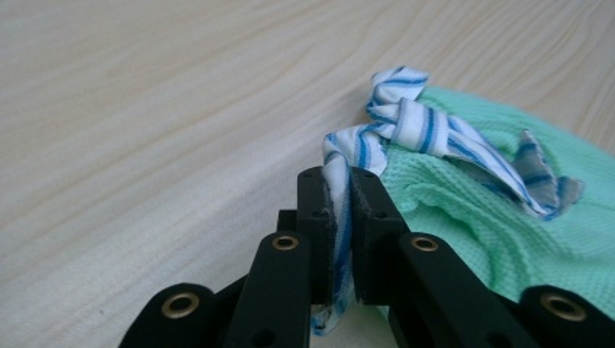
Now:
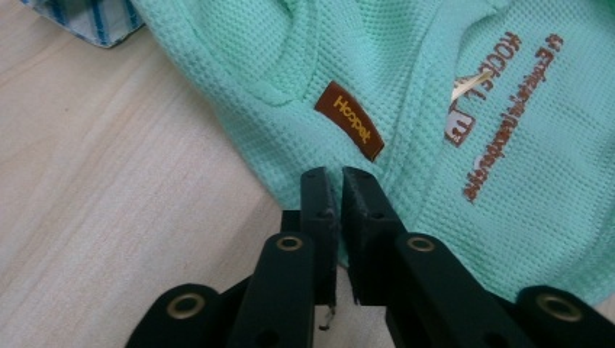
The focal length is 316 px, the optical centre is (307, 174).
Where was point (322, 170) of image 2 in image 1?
moved
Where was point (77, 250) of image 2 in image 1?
out of view
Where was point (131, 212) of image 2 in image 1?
out of view
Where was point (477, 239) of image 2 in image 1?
out of view
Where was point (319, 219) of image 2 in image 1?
on the gripper
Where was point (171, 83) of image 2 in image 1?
hidden
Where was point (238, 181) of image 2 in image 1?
out of view
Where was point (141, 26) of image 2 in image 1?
hidden
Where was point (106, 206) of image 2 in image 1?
out of view
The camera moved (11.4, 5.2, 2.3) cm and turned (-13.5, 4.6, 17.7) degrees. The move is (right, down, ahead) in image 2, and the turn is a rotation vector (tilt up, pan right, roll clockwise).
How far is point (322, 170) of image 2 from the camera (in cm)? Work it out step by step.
In image 1: it moved, so can't triangulate
Estimated depth ~ 9.4 cm
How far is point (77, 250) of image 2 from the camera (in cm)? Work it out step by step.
In image 1: out of view, so can't triangulate
Estimated depth ~ 10.5 cm
